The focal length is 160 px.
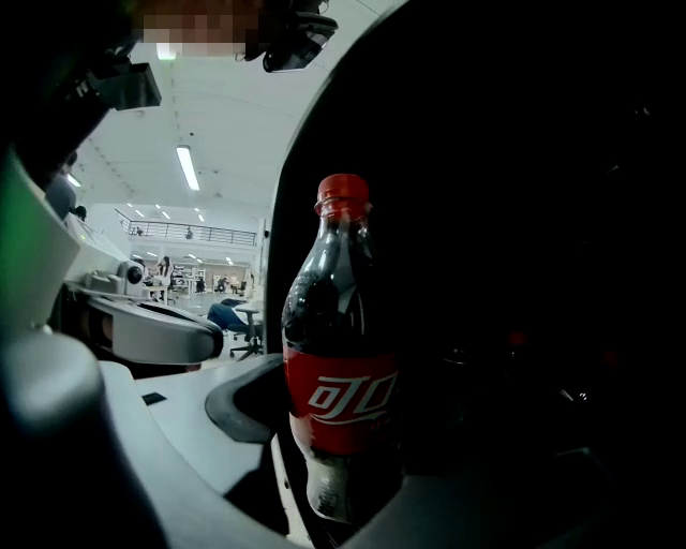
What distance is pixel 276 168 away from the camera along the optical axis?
7.709 ft

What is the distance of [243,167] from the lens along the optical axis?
86.16 inches

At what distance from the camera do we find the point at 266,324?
6.12 inches

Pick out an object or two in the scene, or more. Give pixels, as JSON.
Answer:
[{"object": "soda bottle", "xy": [341, 322]}, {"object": "red label", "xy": [344, 400]}, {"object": "red cap", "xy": [344, 195]}]

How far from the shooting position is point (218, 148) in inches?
64.90

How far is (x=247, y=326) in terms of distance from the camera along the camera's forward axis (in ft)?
5.012

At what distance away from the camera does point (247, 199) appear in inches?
122.84
